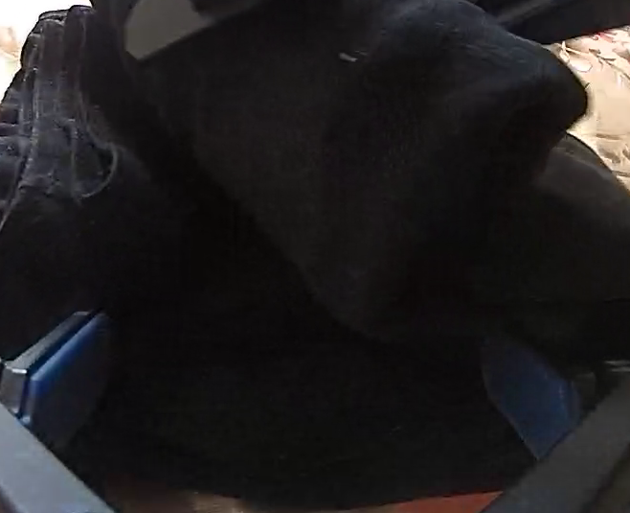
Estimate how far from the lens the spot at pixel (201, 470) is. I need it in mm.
The camera is 152 millimetres from the spot at pixel (201, 470).
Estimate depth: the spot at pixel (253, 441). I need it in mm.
Estimated at 150 millimetres.
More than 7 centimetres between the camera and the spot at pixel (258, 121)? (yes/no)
yes
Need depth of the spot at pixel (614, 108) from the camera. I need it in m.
The camera is 0.413 metres from the spot at pixel (614, 108).
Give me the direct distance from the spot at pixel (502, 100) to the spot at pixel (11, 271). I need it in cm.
Around 11.1 centimetres, point to point.
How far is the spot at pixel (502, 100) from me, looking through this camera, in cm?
That's 12.1 centimetres.
